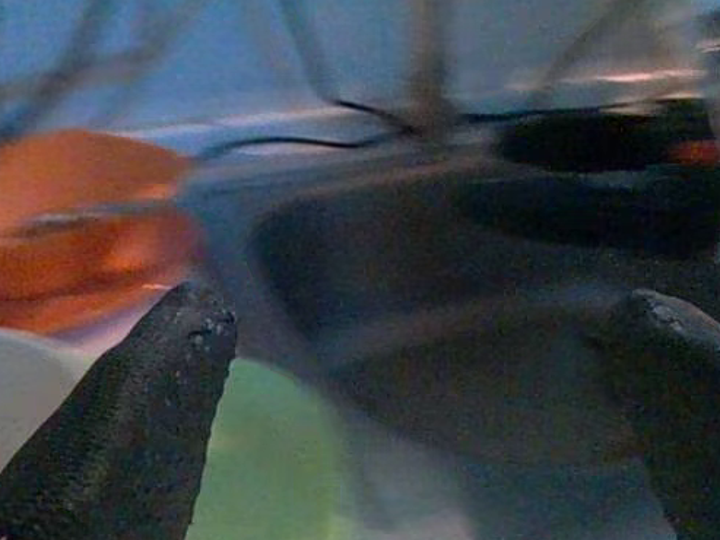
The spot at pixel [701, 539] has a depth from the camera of 0.07 meters.
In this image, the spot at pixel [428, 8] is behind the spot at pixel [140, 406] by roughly 0.51 meters.
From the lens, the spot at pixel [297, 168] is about 0.54 meters away.
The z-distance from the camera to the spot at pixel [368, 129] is 0.60 meters.
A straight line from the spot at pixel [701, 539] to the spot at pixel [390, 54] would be 0.57 meters long.
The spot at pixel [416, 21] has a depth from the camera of 0.58 meters.
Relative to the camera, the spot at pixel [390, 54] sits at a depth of 0.59 meters.
